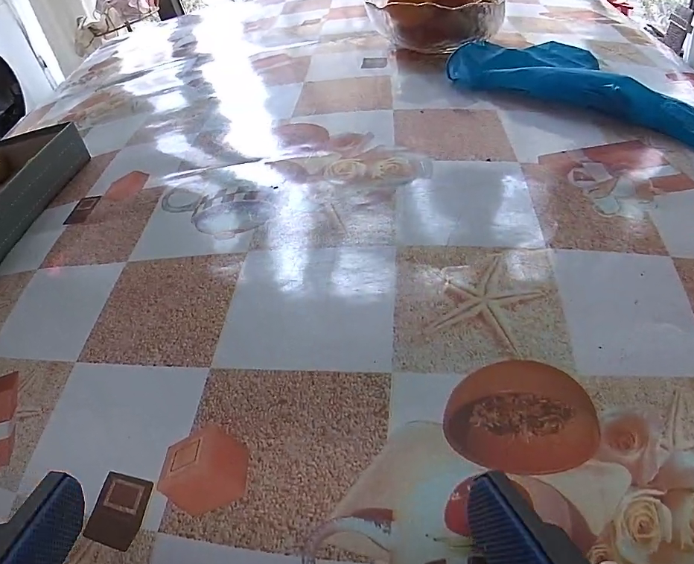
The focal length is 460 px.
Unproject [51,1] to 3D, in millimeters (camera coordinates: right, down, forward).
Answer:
(-1043, -1140, 1240)

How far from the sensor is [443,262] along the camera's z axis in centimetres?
18.4

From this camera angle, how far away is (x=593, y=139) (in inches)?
9.49

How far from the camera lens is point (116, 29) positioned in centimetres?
131.1

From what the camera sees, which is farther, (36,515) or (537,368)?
(537,368)

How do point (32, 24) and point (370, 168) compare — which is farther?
point (32, 24)

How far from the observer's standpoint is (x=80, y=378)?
163 millimetres

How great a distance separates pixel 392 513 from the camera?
0.381 ft

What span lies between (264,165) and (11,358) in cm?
17.1

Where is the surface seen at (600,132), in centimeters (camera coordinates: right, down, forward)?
(16.1, -9.7, 24.7)

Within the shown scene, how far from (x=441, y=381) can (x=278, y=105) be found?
0.236m

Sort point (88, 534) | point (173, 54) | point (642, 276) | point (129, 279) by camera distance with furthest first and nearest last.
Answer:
point (173, 54) > point (129, 279) > point (642, 276) > point (88, 534)

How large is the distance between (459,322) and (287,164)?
0.138 m

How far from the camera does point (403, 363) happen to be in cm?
15.4

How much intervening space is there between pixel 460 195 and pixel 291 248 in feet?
0.276

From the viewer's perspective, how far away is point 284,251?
20.0 cm

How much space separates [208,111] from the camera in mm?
321
